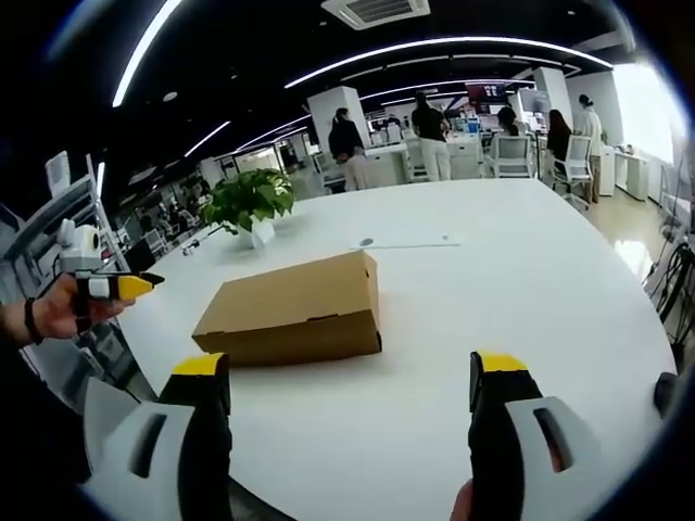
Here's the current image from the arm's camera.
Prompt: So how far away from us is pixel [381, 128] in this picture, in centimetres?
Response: 476.5

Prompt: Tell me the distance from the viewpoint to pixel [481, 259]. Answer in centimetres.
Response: 42.1

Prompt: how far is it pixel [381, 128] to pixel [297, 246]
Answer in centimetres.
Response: 512.1

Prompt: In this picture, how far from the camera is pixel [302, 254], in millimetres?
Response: 668

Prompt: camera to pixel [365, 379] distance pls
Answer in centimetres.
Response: 27.5

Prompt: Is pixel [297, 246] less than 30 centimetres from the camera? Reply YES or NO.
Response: NO

